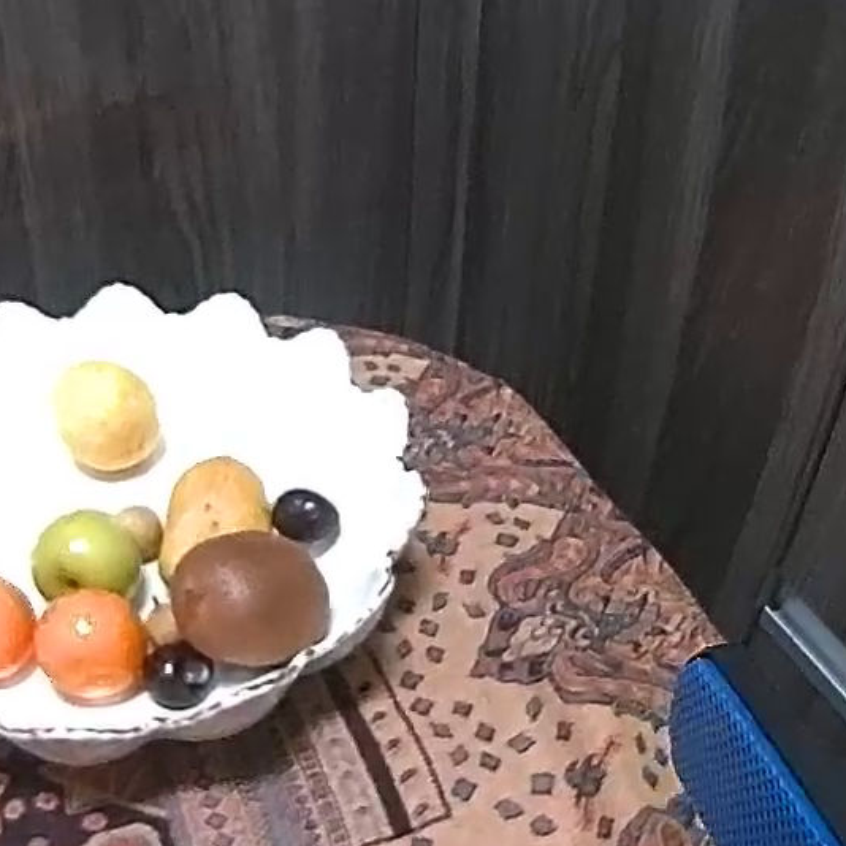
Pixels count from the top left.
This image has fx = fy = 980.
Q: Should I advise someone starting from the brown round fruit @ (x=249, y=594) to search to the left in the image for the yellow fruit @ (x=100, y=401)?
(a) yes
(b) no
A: a
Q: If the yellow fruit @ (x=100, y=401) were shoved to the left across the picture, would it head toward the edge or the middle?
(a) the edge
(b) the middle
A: a
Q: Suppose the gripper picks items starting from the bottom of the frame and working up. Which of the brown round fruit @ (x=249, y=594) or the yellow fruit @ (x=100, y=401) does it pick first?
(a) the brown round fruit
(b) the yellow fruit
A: a
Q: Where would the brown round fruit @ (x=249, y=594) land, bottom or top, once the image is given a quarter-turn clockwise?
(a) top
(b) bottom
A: a
